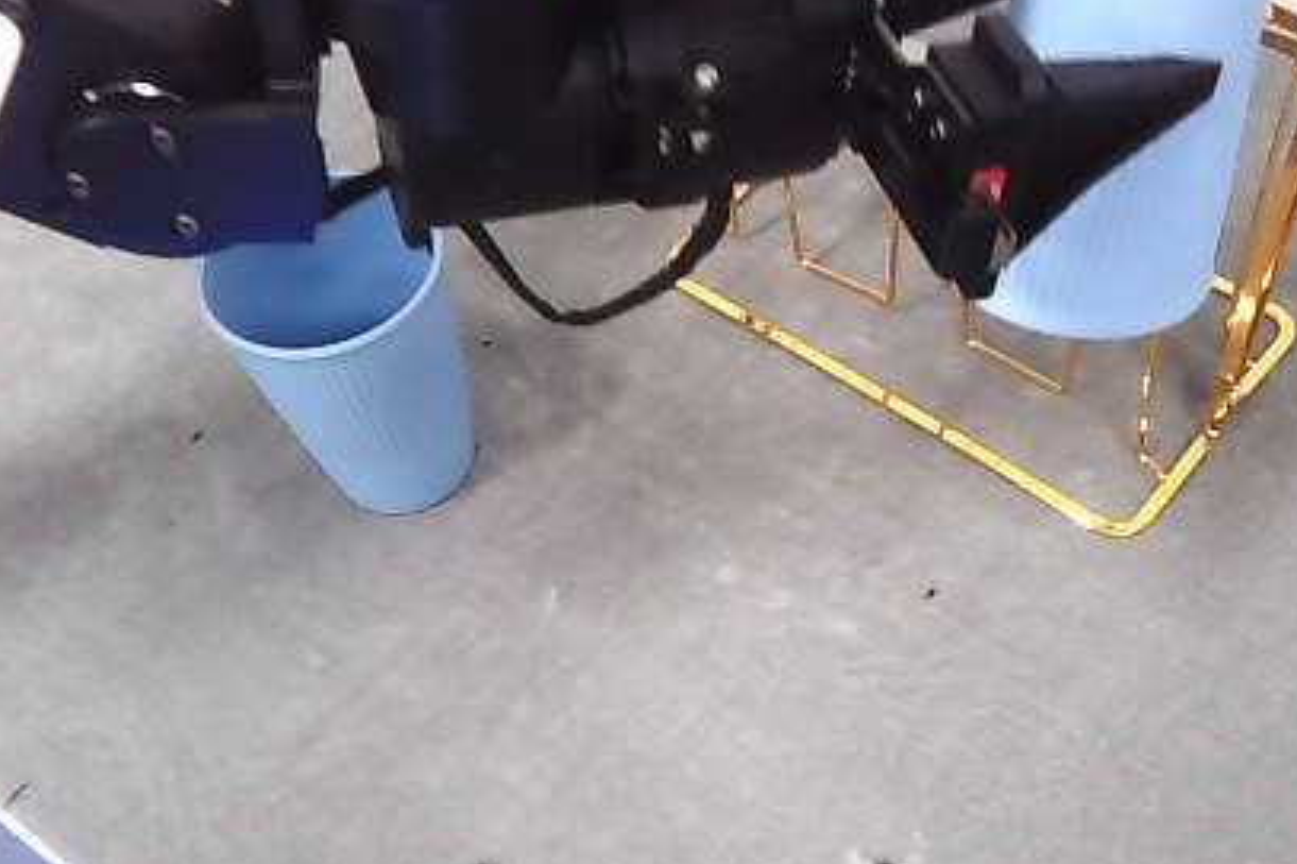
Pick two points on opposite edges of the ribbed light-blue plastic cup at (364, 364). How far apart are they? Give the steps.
Real size: about 6.7 cm
Edges: (269, 400), (458, 330)
Size in the image = sqrt((458 - 269)^2 + (400 - 330)^2) = 202 px
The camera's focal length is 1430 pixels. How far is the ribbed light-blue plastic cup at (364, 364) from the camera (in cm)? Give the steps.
Distance from the camera = focal length * real size / size in the image = 1430 * 6.7 / 202 = 47.4 cm
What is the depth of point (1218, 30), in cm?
32.4
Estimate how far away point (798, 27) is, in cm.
31.0
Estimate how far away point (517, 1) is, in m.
0.29
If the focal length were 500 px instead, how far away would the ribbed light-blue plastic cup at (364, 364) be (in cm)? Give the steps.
Distance from the camera = focal length * real size / size in the image = 500 * 6.7 / 202 = 16.6 cm
